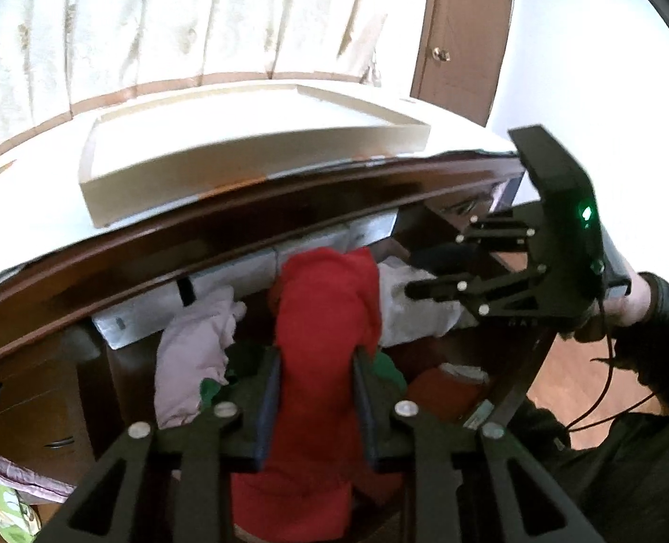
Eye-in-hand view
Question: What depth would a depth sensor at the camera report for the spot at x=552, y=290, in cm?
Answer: 14.7 centimetres

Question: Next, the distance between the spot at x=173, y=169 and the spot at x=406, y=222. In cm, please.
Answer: 32.0 centimetres

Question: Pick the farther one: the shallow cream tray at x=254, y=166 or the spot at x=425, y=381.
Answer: the spot at x=425, y=381

